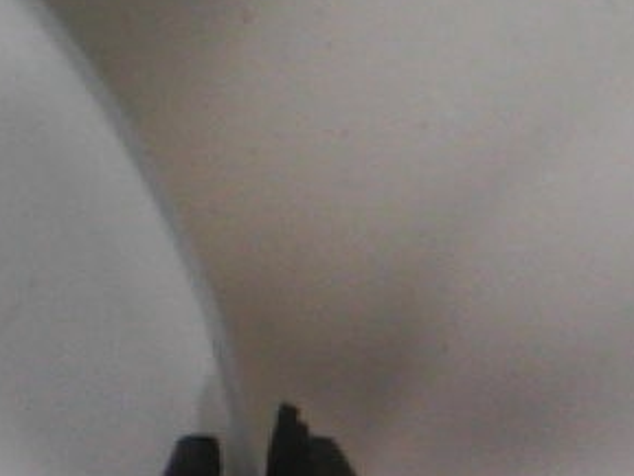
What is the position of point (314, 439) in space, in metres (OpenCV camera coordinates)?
(0.000, 0.022, 0.119)

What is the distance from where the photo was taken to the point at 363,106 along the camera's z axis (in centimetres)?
15.3

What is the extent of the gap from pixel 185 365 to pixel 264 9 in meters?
0.051

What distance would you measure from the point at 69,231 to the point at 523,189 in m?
0.064

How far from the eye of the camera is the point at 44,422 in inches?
5.81

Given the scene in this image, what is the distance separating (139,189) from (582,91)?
0.064 metres

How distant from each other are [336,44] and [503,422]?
0.060 m

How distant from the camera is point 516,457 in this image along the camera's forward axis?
16.1cm

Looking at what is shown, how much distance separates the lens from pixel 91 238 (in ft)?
0.475

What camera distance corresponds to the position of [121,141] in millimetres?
150

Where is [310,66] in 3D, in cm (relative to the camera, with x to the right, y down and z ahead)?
(-0.1, -2.4, 15.2)

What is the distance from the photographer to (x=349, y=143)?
0.154 metres

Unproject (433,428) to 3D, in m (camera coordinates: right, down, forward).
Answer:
(0.017, 0.028, 0.159)

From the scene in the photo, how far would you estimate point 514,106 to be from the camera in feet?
0.505

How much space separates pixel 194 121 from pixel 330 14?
2.4cm

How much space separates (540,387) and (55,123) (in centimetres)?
7.9

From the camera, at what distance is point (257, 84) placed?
5.98 inches

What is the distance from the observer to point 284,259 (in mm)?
155
